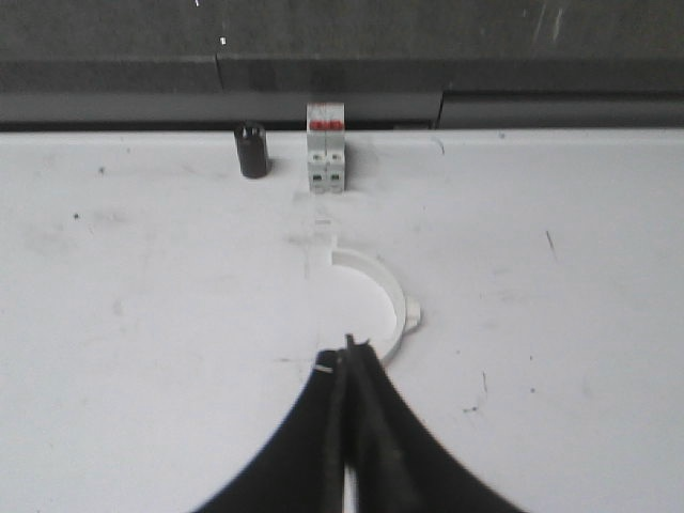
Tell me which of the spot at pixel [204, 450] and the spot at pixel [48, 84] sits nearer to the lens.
The spot at pixel [204, 450]
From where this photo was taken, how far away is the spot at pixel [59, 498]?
35.1 cm
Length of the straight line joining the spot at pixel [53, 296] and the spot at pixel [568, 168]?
50.1 cm
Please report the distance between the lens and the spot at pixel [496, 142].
57.0 cm
